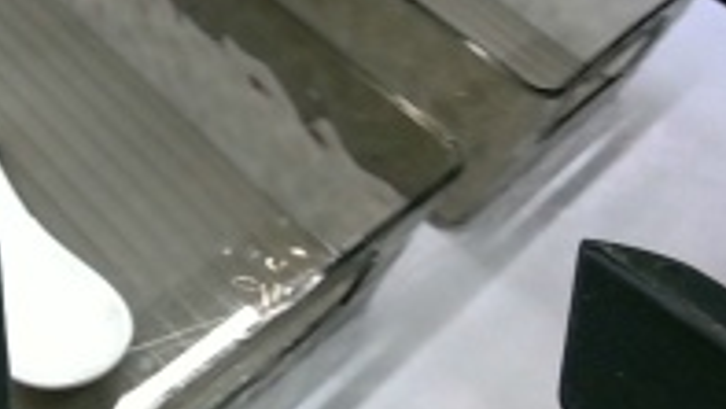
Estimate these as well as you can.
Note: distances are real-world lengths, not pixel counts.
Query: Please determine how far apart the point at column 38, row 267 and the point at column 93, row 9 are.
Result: About 131 millimetres.
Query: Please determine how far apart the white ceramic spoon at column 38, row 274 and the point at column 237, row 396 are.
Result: About 72 millimetres.
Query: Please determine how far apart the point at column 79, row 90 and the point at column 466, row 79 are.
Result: About 147 millimetres.
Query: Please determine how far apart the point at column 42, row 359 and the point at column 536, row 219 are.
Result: About 209 millimetres.
